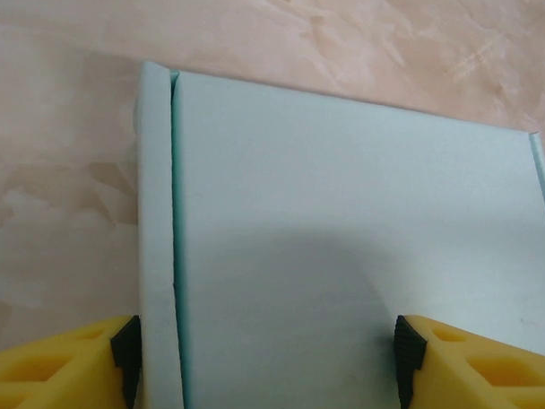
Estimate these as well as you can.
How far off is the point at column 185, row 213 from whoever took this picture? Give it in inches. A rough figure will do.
Depth: 3 inches.
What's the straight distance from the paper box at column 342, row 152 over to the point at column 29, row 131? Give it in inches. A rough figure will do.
That's roughly 4 inches.
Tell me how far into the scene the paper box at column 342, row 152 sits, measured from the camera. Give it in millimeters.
I'd estimate 103 millimeters.
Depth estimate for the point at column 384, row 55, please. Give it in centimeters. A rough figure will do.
Estimated at 18 centimeters.
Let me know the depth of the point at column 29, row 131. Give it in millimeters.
About 103 millimeters from the camera.
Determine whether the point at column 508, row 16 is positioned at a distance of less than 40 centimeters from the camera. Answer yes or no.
yes
